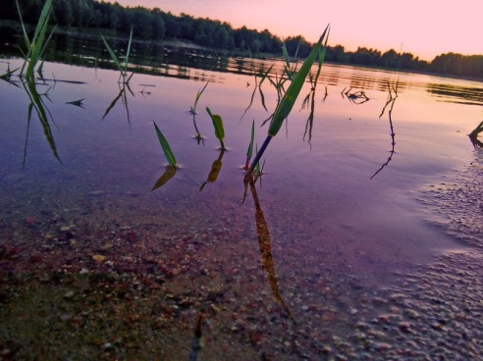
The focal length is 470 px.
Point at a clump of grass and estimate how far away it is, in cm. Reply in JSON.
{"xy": [288, 100], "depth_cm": 65.6}
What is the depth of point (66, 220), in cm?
60.8
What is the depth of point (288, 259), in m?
0.585
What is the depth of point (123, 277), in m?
0.521
